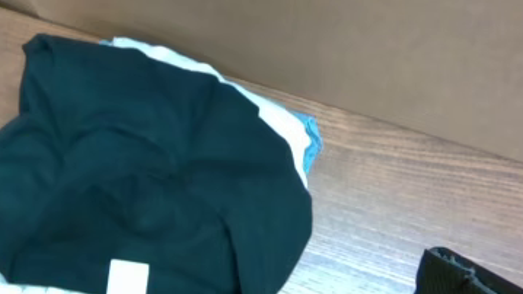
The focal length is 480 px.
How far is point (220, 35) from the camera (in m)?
0.471
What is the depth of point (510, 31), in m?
0.343
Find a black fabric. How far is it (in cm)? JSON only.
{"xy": [136, 171], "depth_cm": 37.9}
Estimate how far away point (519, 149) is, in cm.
48.8
